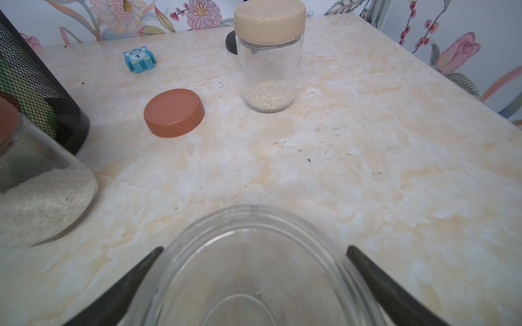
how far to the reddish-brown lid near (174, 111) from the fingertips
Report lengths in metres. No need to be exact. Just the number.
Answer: 0.23
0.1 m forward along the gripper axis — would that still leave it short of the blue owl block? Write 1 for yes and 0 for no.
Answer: 1
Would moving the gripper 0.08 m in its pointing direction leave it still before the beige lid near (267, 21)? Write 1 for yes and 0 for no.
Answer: 1
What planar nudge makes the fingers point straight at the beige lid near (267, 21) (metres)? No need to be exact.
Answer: right: 0.01, up: 0.12
